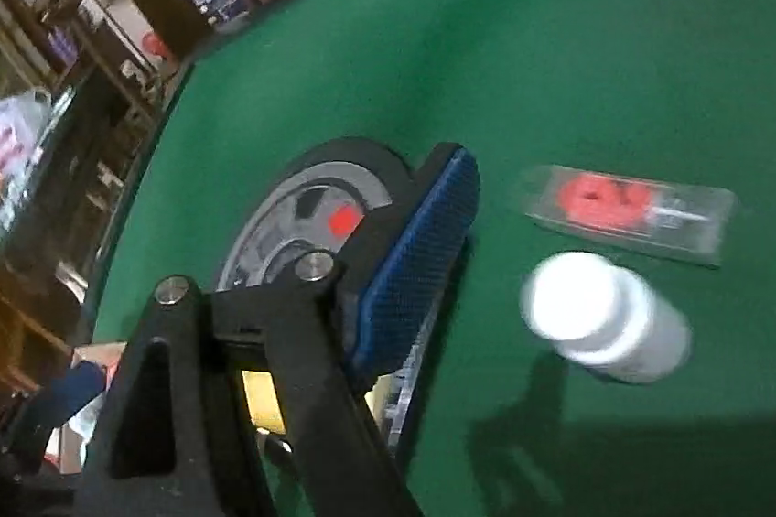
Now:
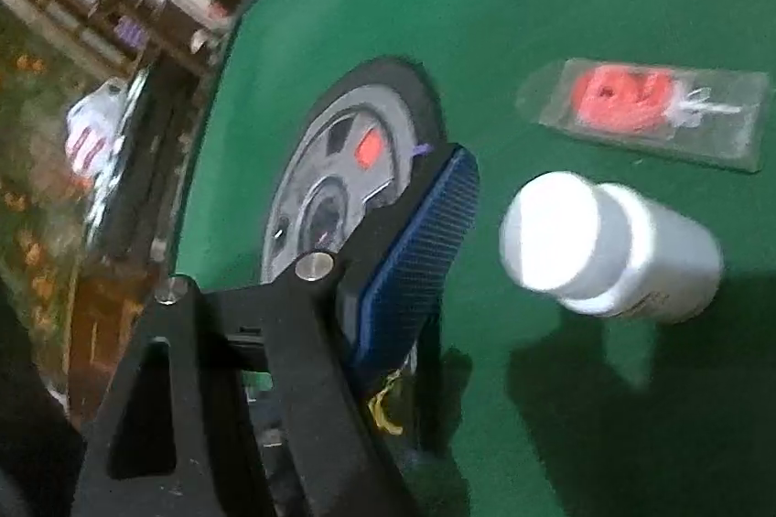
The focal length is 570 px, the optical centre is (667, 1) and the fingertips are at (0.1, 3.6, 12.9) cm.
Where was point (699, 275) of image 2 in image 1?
[675, 347]
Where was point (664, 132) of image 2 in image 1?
[643, 231]
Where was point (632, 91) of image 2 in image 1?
[616, 196]
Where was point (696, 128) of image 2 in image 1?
[672, 229]
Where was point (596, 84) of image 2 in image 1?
[582, 189]
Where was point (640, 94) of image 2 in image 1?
[622, 200]
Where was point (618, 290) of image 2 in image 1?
[615, 346]
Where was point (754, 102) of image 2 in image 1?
[721, 213]
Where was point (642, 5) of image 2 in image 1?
[622, 124]
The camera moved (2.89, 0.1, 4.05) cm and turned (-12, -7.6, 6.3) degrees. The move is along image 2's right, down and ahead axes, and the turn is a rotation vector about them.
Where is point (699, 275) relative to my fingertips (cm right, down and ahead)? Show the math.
Same point in image 1: (675, 347)
Lens distortion: too large to triangulate
Depth ≈ 14.5 cm
Right of the camera ≈ 0.9 cm
Down from the camera ≈ 7.6 cm
From the fingertips = (right, down, depth) − fingertips = (0.9, 7.6, 14.5) − (0.1, 3.6, 12.9) = (0.8, 4.0, 1.6) cm
Would the fingertips close on that exact spot? no
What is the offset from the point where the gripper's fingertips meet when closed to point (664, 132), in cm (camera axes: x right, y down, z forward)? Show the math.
Same point in image 1: (643, 231)
Lens distortion: small
Corrected for the turn = (643, 231) rotated by (12, 7.6, -6.3) degrees = (736, 99)
Parallax in x = 736 − 664 = 72 px
Pixels from centre = 736 − 667 = 69 px
Depth = (focal length × move right − pixels from centre × move ahead) ÷ parallax = (570 × 2.89 − 69 × 4.05) ÷ 72 = (1647.3 − 279.45) ÷ 72 = 1367.85 ÷ 72 = 19.0 cm
Right of the camera = (x − centre x) × depth ÷ focal length = (664 − 667) × 19.0 ÷ 570 = -0.1 cm
Down from the camera = (y − centre y) × depth ÷ focal length = (132 − 1) × 19.0 ÷ 570 = 4.4 cm
From the fingertips = (right, down, depth) − fingertips = (-0.1, 4.4, 19.0) − (0.1, 3.6, 12.9) = (-0.2, 0.8, 6.1) cm
Would the fingertips close on that exact spot? no
